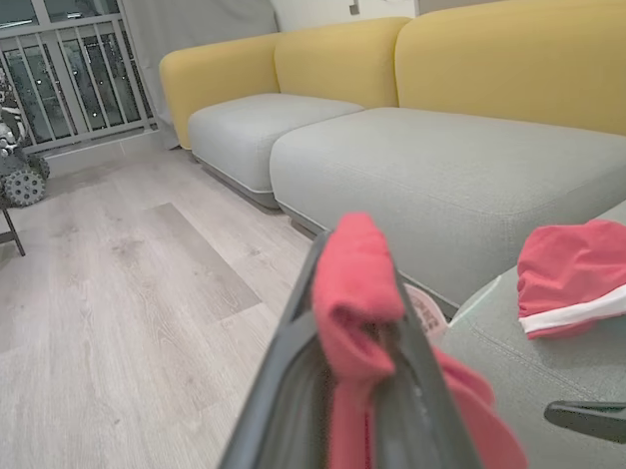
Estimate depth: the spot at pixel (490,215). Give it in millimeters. The spot at pixel (490,215) sits about 905 millimeters away.
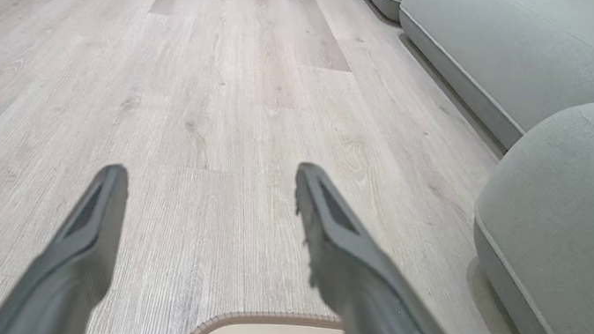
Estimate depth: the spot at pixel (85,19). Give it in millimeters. The spot at pixel (85,19) sits about 1399 millimeters away.
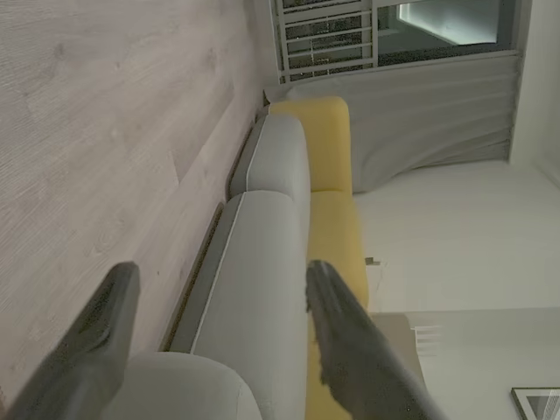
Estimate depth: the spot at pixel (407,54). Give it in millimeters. The spot at pixel (407,54) sits about 4162 millimeters away.
